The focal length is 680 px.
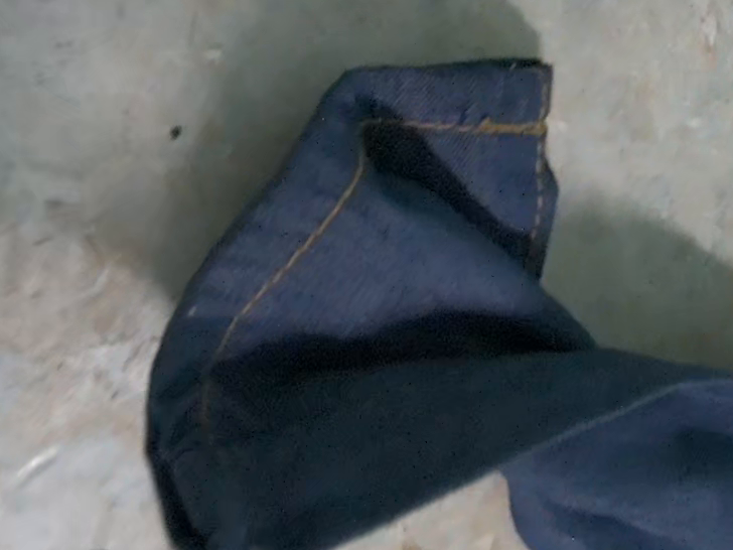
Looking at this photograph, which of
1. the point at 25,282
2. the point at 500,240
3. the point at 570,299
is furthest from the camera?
the point at 570,299

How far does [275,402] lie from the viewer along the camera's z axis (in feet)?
0.488

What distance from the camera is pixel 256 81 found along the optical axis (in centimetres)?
13.3

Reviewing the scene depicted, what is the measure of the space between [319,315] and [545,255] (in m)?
0.071

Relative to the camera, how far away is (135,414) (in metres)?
0.141

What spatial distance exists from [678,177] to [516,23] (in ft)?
0.278

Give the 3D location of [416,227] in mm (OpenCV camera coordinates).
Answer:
(11, -11, 153)

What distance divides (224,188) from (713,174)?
6.62 inches

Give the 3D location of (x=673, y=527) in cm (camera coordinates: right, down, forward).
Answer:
(10.0, 7.6, 23.4)

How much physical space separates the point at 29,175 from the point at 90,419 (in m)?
0.047

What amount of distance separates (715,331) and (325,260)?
0.168m

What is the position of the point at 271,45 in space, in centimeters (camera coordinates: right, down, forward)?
(-1.9, -4.4, 13.3)

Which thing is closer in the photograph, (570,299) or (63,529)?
(63,529)

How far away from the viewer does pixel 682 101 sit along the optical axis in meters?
0.205

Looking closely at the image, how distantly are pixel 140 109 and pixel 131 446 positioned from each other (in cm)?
6.5

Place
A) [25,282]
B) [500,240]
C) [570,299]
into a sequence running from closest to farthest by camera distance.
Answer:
1. [25,282]
2. [500,240]
3. [570,299]

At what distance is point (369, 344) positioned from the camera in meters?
0.159

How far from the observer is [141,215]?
0.130m

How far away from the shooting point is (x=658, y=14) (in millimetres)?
189

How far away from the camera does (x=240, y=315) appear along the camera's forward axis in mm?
143

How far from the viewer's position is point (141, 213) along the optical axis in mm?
130

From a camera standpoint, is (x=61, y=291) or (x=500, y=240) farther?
(x=500, y=240)
